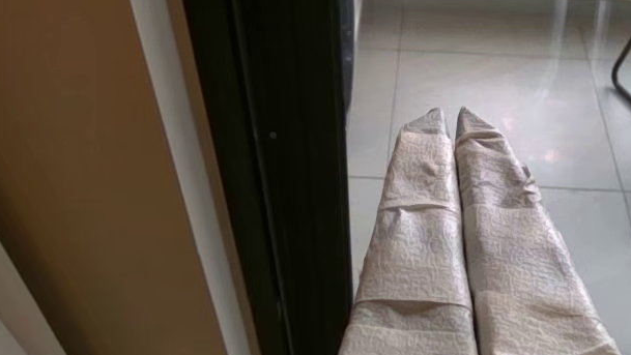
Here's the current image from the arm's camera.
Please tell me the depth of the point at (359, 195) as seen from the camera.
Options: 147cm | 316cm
147cm
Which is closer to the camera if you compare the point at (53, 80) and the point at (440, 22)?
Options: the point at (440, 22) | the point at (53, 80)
the point at (53, 80)
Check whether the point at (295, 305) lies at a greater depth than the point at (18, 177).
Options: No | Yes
Yes
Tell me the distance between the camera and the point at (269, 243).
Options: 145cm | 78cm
78cm
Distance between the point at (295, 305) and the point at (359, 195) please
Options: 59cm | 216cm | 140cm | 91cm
59cm
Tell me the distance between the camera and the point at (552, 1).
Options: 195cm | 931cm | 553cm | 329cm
195cm
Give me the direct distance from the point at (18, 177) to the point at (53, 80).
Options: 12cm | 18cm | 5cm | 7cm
12cm
